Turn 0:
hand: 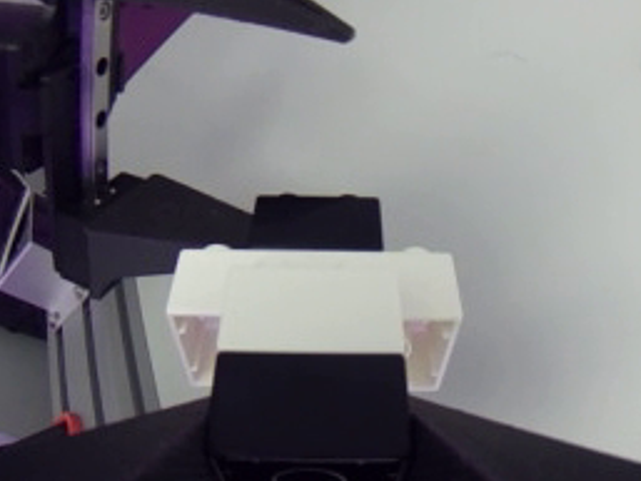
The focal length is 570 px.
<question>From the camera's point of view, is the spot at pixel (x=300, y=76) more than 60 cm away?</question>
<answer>no</answer>
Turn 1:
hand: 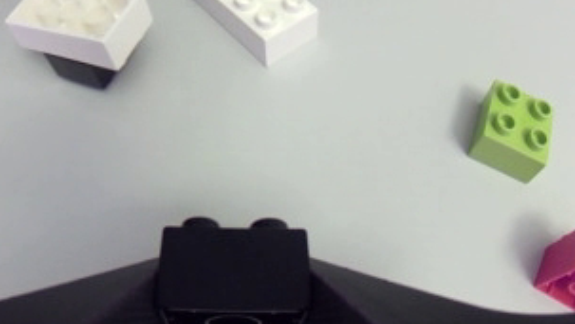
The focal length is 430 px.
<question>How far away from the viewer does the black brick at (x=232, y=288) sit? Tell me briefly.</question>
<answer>About 8.8 cm from the camera.</answer>
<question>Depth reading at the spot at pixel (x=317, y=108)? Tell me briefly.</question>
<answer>Close to 18.6 cm.</answer>
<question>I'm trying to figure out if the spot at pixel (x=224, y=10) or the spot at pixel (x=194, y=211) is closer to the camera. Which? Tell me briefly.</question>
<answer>I'd say the spot at pixel (x=194, y=211).</answer>
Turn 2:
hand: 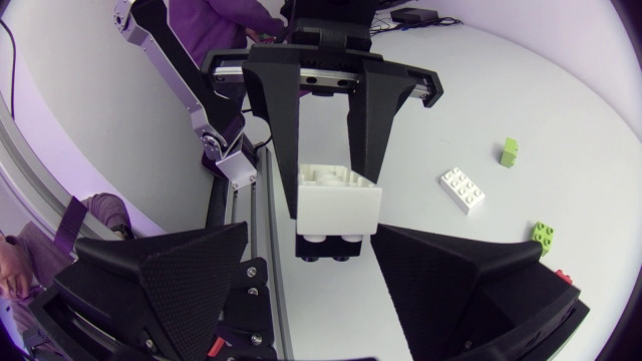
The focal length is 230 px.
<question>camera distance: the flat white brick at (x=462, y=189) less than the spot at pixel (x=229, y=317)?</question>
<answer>no</answer>
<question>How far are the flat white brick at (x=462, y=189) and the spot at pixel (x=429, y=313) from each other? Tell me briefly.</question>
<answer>Best guess: 24.6 cm.</answer>
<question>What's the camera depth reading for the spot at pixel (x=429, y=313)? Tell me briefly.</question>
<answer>Roughly 5.7 cm.</answer>
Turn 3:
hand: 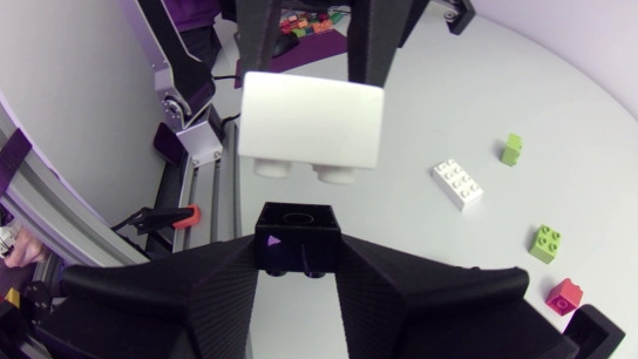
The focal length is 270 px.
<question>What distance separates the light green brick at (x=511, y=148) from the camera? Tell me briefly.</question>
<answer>It's roughly 28.0 cm from the lens.</answer>
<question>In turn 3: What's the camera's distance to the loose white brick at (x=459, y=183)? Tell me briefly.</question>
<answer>It's 28.1 cm away.</answer>
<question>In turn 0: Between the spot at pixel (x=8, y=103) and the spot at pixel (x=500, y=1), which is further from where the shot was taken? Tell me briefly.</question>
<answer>I think the spot at pixel (x=500, y=1).</answer>
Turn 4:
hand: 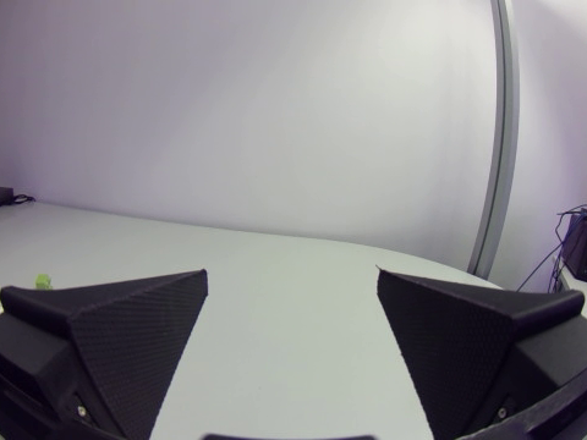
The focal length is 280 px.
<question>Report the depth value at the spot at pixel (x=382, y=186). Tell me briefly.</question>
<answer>Depth: 78.7 cm.</answer>
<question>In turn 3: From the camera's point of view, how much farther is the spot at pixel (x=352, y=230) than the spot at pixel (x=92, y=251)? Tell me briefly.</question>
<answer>The gap is 18.8 cm.</answer>
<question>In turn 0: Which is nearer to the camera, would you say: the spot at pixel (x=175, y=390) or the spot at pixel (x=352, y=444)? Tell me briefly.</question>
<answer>Pretty sure it's the spot at pixel (x=352, y=444).</answer>
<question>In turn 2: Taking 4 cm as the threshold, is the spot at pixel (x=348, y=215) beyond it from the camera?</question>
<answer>yes</answer>
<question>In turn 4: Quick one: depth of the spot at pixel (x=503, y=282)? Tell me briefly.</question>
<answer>It's about 90.4 cm away.</answer>
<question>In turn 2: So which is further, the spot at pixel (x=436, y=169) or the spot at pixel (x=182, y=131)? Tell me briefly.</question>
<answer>That would be the spot at pixel (x=182, y=131).</answer>
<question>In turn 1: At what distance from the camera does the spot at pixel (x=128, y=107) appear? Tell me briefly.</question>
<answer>18.8 cm.</answer>
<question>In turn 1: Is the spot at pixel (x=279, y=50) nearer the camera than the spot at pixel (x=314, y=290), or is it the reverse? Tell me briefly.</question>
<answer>It looks like the spot at pixel (x=314, y=290) is nearer.</answer>
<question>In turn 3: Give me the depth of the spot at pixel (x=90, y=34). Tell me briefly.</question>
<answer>The spot at pixel (x=90, y=34) sits about 94.5 cm away.</answer>
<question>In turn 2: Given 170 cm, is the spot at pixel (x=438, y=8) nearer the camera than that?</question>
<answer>yes</answer>
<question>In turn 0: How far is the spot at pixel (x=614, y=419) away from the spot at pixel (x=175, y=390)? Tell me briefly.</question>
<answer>Approximately 27.0 cm.</answer>
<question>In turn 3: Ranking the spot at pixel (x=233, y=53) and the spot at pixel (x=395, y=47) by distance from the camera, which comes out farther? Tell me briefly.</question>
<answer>The spot at pixel (x=233, y=53) is more distant.</answer>
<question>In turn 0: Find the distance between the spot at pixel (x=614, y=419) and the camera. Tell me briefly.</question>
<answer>About 20.0 cm.</answer>
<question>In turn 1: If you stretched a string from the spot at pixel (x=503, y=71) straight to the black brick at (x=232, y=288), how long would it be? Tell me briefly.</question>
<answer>Close to 17.9 cm.</answer>
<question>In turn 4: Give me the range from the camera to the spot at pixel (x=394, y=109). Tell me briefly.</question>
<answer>I'd say 72.3 cm.</answer>
